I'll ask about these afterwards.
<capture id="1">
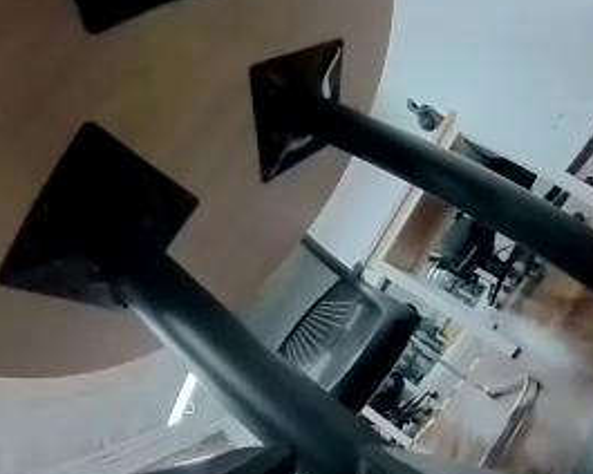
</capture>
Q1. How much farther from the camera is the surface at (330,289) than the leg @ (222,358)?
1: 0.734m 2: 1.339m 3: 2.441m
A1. 1

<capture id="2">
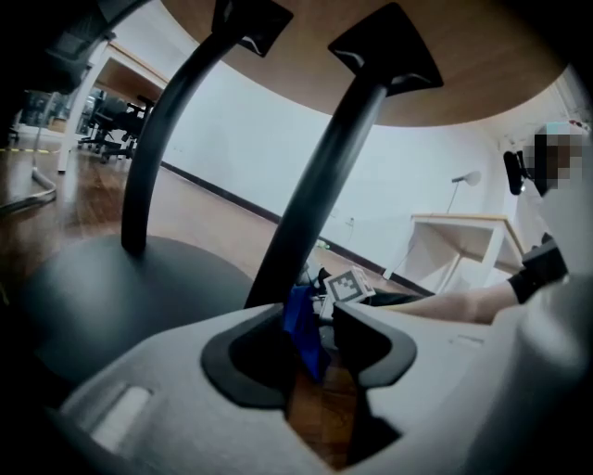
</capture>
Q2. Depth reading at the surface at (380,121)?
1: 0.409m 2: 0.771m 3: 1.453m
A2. 1

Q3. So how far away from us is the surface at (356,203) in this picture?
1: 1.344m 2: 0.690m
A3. 1

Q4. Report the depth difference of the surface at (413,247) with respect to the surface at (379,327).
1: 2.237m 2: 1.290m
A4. 2

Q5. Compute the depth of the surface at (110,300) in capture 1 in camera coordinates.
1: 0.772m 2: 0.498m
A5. 2

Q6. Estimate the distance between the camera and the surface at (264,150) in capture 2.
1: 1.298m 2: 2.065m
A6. 1

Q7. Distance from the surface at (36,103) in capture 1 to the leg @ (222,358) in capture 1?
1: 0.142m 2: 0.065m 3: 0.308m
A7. 3

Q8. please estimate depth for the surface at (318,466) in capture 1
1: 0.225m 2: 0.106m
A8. 1

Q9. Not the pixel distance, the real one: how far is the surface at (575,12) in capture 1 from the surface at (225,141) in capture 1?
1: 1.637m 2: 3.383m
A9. 1

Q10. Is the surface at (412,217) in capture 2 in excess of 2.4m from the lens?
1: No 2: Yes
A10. 1

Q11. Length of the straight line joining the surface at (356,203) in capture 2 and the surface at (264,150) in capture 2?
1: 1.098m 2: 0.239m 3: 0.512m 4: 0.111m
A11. 1

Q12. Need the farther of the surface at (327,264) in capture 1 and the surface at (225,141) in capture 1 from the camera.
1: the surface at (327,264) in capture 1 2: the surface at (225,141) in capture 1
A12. 1

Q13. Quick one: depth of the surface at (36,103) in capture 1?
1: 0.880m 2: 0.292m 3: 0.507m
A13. 2

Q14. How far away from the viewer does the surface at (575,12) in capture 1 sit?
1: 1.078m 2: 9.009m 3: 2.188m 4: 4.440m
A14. 1

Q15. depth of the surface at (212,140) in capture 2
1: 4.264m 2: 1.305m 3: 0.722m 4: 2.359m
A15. 2

